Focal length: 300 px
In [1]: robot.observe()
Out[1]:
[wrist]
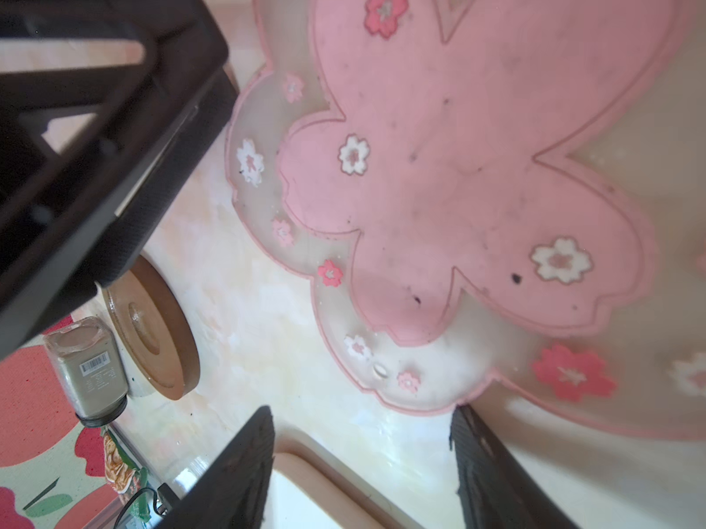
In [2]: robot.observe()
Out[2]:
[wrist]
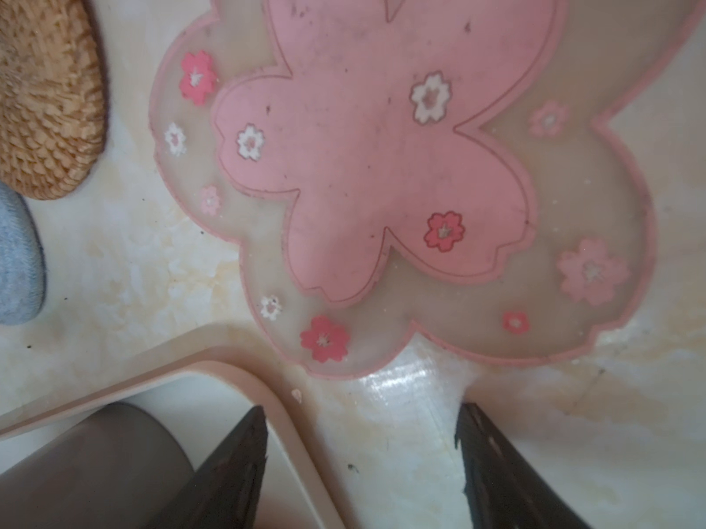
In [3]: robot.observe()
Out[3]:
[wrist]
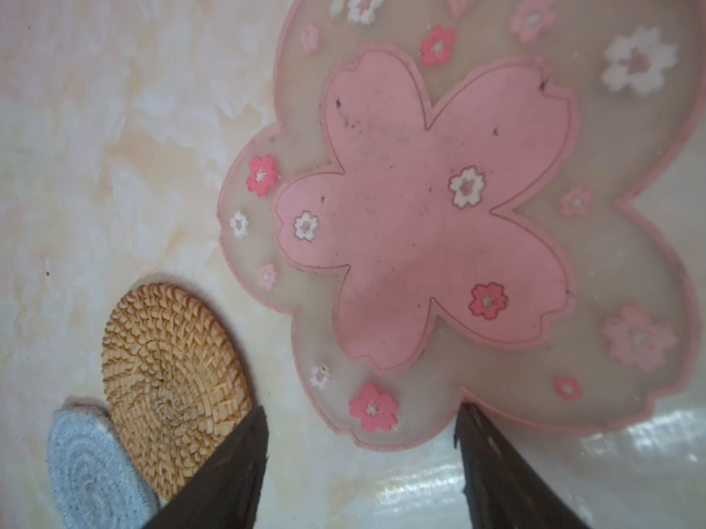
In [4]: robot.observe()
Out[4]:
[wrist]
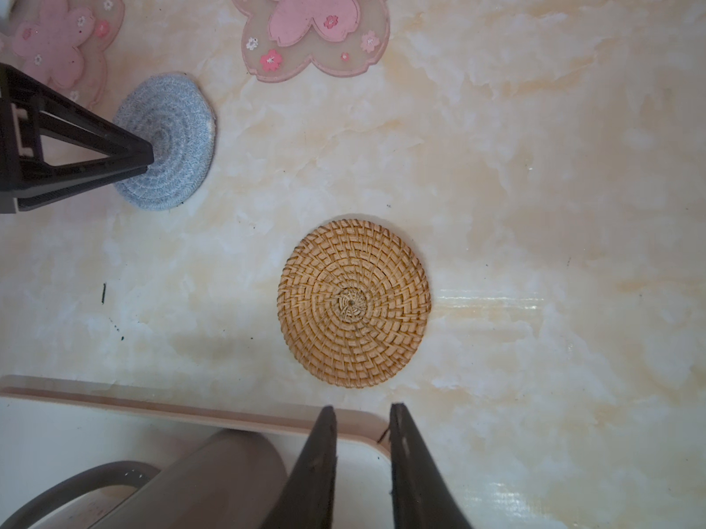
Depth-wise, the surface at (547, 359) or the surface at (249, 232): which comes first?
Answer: surface at (547, 359)
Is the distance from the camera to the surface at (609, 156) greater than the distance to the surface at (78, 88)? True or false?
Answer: False.
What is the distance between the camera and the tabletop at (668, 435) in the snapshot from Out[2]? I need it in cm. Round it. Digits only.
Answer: 8
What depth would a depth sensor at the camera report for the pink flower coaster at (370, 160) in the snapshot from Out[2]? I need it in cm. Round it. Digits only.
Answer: 9
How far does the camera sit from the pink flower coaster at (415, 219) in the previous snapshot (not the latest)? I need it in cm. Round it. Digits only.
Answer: 10
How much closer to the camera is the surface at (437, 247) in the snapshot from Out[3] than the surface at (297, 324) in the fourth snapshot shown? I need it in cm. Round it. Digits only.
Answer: 12
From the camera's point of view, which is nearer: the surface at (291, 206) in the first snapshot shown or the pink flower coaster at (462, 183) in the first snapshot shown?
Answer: pink flower coaster at (462, 183) in the first snapshot shown
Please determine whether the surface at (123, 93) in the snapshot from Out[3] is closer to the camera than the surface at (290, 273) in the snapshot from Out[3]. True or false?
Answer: False.
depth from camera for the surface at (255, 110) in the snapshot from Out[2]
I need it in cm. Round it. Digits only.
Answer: 9
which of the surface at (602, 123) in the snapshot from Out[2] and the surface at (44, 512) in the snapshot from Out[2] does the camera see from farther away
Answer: surface at (44, 512) in the snapshot from Out[2]
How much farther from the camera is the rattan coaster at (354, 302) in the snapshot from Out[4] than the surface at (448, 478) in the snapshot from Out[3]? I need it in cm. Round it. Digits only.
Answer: 10
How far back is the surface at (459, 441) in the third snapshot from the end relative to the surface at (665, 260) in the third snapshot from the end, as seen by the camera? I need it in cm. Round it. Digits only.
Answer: 3
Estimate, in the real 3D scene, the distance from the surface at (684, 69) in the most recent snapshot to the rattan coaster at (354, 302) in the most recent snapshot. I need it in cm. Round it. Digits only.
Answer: 25
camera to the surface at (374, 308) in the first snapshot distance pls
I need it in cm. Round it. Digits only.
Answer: 10
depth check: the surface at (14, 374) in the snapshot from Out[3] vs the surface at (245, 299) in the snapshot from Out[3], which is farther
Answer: surface at (14, 374) in the snapshot from Out[3]
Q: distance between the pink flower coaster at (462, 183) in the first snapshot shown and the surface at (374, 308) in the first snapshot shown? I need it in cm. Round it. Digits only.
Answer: 5
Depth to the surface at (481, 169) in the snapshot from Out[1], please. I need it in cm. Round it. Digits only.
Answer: 7
